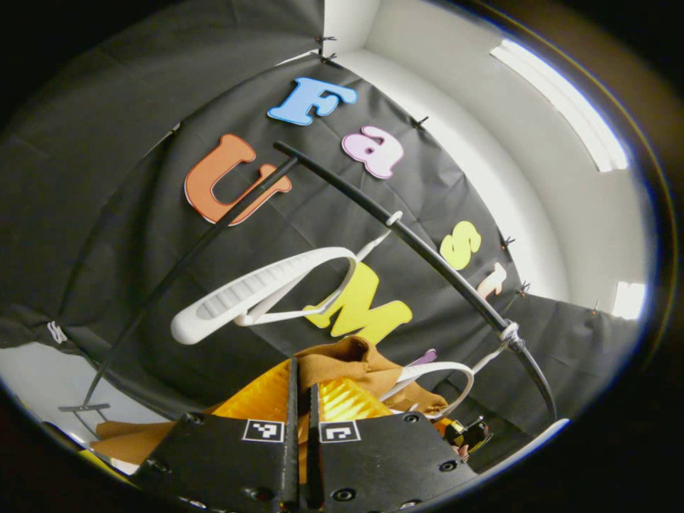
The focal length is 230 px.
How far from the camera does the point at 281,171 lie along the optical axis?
0.944ft

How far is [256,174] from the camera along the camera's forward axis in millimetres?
598

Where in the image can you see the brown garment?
[358, 358]

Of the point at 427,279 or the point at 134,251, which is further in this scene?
the point at 427,279

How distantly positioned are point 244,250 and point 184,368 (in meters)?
0.597

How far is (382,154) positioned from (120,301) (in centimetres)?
110.6

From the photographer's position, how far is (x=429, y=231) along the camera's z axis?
77.0 centimetres

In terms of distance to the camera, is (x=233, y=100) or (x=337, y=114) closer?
(x=233, y=100)

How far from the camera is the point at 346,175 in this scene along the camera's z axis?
2.257 feet

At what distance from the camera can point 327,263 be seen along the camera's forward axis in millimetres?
646

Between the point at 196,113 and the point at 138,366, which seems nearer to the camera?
the point at 196,113

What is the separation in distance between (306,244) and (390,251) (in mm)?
265

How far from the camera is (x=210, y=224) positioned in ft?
1.802

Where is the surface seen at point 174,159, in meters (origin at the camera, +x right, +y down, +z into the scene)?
(-0.487, -0.344, 0.494)

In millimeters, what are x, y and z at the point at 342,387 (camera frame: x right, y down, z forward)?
(3, 75, 99)

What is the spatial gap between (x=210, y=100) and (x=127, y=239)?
585 millimetres

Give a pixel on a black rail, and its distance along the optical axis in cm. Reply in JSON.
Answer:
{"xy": [420, 249], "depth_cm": 24.2}

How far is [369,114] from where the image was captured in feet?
2.355

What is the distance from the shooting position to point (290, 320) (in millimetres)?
627

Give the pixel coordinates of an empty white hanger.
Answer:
(263, 293)
